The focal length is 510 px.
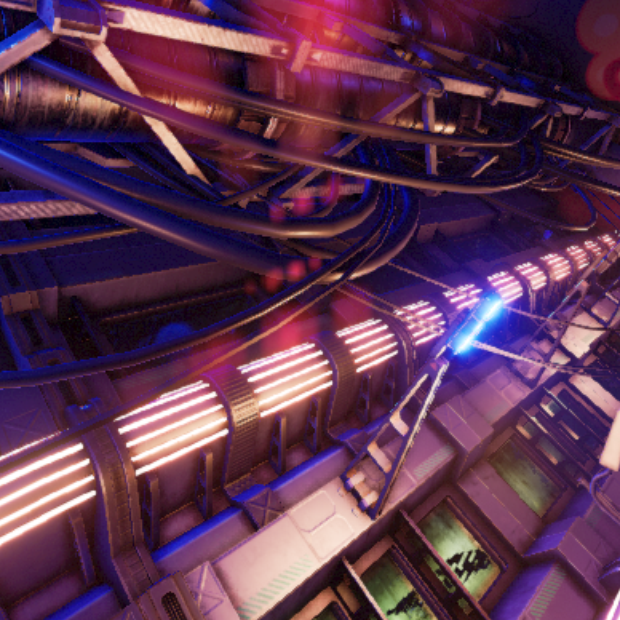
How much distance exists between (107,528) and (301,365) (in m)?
3.01

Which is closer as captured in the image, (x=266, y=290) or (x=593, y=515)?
(x=593, y=515)

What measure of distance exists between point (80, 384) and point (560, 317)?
11674 mm

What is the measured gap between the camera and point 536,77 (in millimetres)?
14205

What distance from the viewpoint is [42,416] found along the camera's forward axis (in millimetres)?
5316

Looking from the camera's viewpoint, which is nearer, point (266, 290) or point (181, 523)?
point (181, 523)

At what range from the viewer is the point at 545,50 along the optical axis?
52.0ft

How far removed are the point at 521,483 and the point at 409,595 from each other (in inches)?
129

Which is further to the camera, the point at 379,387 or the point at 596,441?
the point at 596,441

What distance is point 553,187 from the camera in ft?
36.8

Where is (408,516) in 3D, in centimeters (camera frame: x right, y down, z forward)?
(124, 256, 698)

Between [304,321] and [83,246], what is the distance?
371cm

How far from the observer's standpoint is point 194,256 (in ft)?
28.6

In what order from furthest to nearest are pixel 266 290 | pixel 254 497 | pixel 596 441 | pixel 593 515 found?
pixel 596 441 → pixel 266 290 → pixel 593 515 → pixel 254 497

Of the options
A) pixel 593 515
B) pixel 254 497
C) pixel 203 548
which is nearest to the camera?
pixel 203 548

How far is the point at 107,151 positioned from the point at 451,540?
22.8 feet

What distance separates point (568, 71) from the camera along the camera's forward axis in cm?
1716

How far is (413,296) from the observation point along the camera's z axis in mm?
10709

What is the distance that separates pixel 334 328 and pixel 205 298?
2311 millimetres

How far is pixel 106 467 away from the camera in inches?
197

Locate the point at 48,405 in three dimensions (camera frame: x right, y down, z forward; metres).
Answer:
(-2.71, 0.93, 5.40)

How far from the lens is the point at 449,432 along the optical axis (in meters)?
8.02

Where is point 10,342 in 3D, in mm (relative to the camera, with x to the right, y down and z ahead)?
(-3584, 346, 6130)
